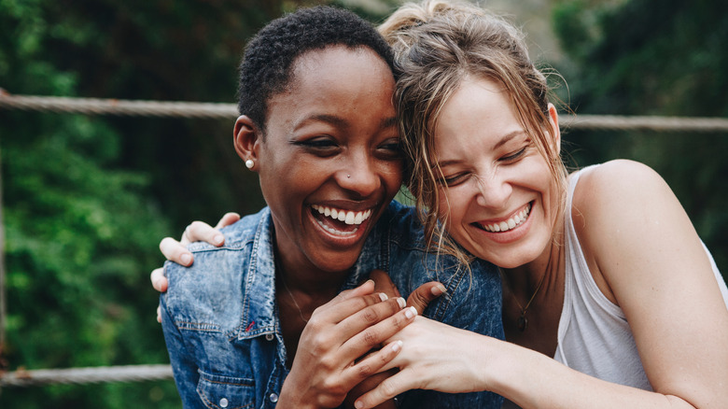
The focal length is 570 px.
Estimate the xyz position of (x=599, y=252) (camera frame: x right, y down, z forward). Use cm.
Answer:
(66, 13, 159)

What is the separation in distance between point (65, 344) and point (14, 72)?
1.60m

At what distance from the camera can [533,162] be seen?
158cm

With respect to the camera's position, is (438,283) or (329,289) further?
(329,289)

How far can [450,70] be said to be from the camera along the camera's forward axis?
5.19 ft

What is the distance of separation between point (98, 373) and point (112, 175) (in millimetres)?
2153

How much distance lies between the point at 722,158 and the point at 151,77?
5084 mm

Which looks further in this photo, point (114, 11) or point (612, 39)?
point (612, 39)

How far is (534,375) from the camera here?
143 centimetres

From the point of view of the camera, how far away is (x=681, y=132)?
19.3 feet

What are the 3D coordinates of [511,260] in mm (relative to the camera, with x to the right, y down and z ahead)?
(425, 163, 1642)

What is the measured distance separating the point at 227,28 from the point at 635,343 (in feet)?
13.0

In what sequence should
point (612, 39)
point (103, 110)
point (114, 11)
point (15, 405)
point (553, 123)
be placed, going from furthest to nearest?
point (612, 39), point (114, 11), point (15, 405), point (103, 110), point (553, 123)

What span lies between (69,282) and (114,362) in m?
1.02

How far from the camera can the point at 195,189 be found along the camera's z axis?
5164mm

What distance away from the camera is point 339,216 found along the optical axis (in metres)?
1.61

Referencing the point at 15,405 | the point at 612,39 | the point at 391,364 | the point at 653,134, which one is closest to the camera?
the point at 391,364

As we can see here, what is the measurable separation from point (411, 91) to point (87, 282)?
2.65m

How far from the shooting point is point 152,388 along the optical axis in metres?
4.35

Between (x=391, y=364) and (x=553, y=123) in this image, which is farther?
(x=553, y=123)

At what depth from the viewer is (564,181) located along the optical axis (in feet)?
5.59

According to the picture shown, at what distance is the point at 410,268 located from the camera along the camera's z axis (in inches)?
71.0

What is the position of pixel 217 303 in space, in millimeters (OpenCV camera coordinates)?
(-488, 327, 1886)
